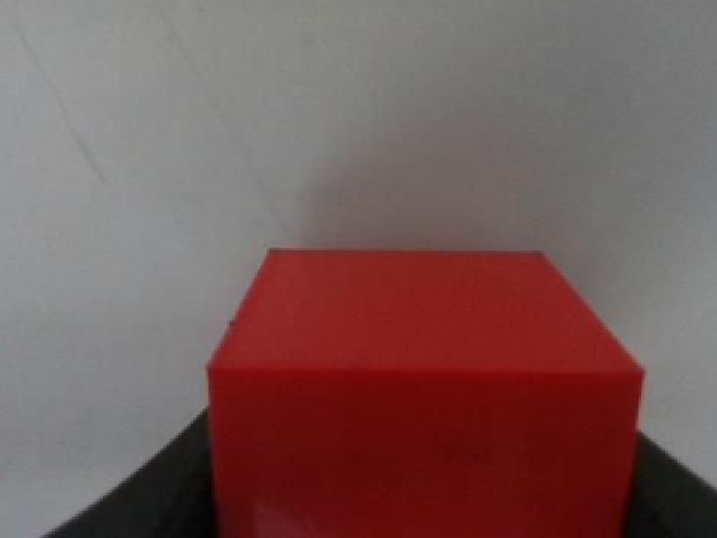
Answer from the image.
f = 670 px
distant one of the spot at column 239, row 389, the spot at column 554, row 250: spot at column 554, row 250
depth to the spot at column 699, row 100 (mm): 125
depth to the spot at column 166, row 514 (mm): 78
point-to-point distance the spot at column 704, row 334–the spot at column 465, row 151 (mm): 62
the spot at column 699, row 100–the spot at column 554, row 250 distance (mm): 38
